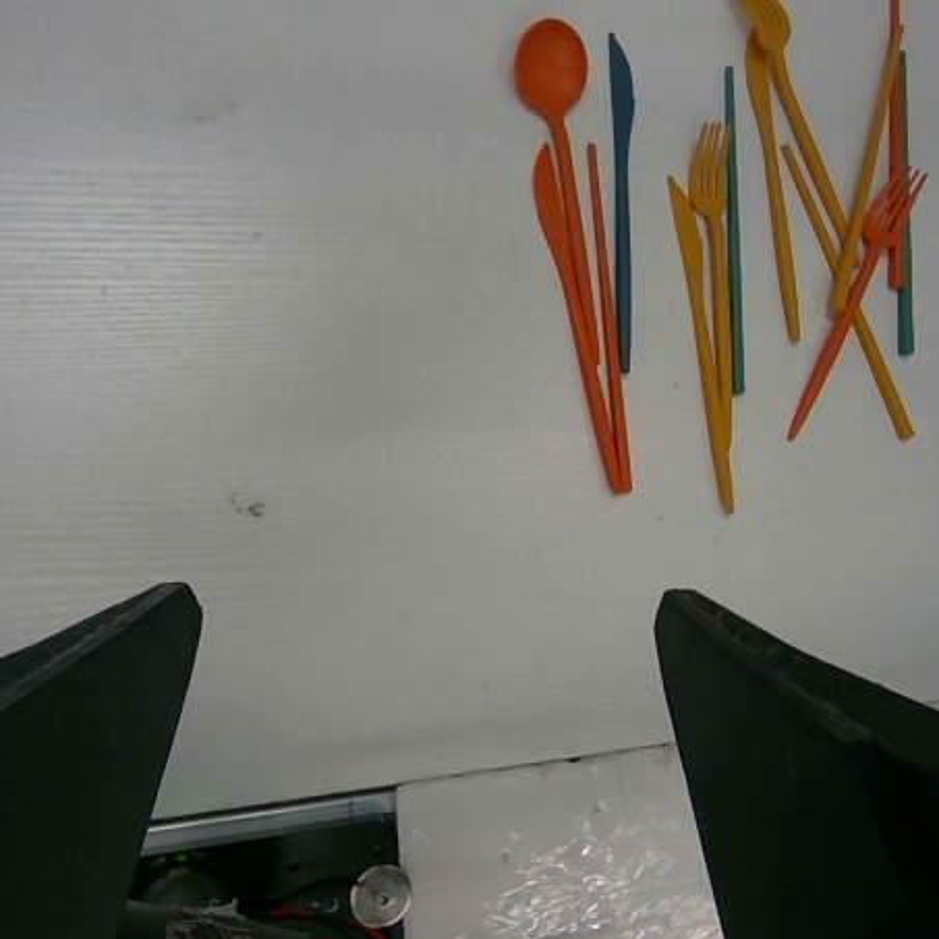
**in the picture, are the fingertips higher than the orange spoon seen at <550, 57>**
No.

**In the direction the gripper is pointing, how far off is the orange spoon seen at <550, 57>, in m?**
Approximately 0.356 meters.

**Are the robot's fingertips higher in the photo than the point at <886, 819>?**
Yes.

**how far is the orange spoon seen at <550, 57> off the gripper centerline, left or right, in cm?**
5.2 centimeters right.

